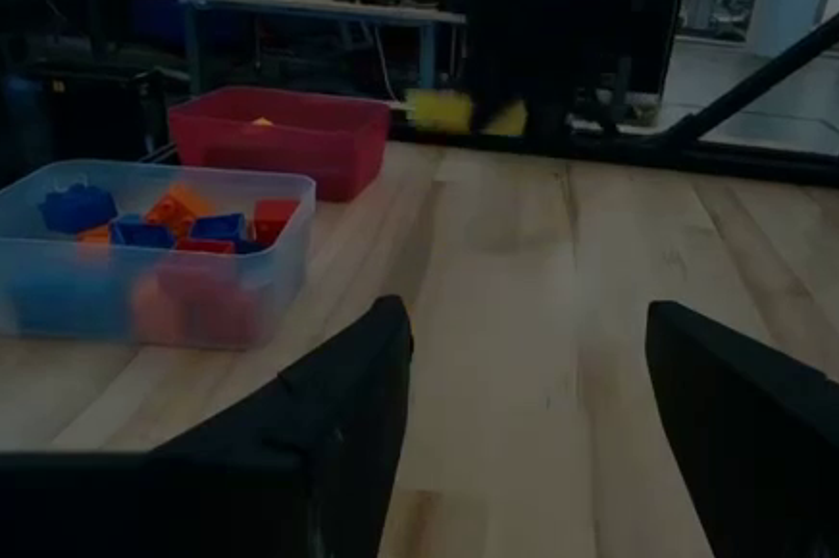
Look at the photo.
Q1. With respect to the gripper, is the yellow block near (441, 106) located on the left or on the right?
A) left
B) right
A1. A) left

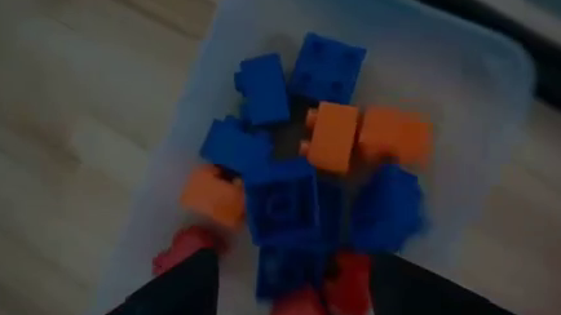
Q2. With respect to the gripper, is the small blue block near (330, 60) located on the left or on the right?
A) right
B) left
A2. A) right

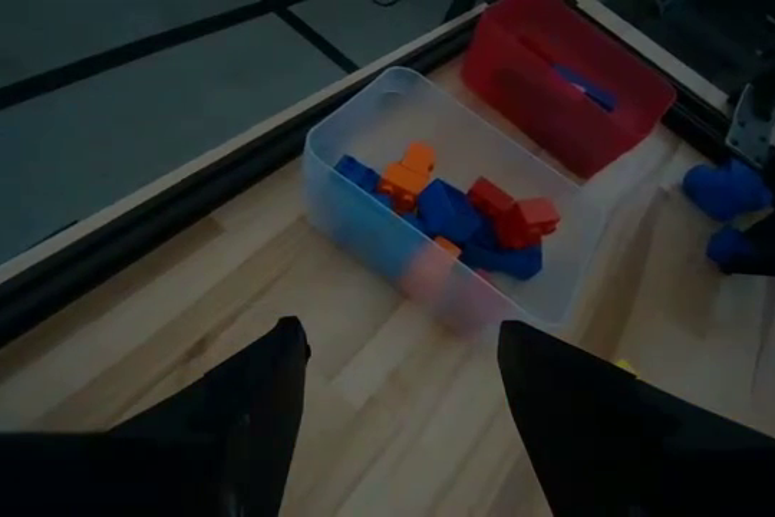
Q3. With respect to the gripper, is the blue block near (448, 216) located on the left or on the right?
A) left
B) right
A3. B) right

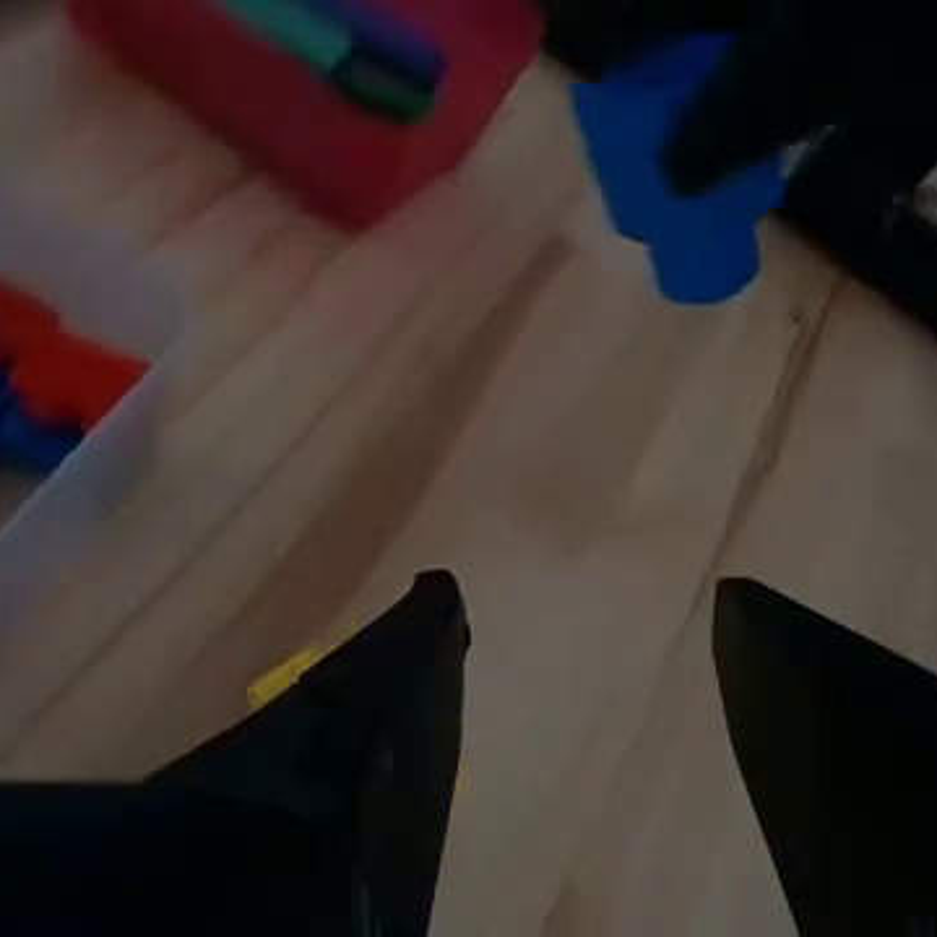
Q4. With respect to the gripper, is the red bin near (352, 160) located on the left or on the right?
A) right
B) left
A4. B) left

